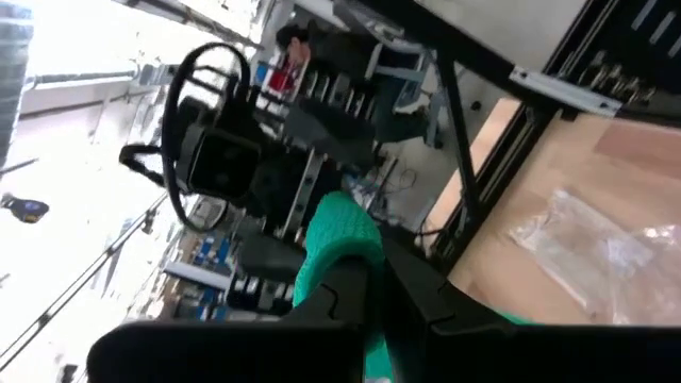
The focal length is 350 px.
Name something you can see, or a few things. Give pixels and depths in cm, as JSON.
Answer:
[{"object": "roll", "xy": [335, 239], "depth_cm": 9.0}]

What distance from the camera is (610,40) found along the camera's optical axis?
0.548 m

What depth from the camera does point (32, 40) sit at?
7.153ft

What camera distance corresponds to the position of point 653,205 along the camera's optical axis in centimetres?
38.9

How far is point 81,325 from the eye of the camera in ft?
13.303

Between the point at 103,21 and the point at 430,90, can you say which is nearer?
the point at 430,90

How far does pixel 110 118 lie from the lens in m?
4.266

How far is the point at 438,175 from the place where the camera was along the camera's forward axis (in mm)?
2566

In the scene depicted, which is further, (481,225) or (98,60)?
(98,60)

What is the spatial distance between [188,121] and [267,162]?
0.236 feet

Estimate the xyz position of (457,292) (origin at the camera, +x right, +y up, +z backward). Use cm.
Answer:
(2.3, -2.0, -6.9)

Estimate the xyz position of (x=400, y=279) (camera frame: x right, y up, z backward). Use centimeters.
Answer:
(1.3, -1.9, -7.7)

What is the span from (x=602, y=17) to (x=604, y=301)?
453mm

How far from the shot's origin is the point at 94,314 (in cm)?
415.3

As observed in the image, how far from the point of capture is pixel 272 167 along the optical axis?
242 mm

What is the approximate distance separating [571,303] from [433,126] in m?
2.287

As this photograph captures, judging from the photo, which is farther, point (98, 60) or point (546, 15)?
point (98, 60)

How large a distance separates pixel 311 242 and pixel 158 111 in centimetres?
573.7
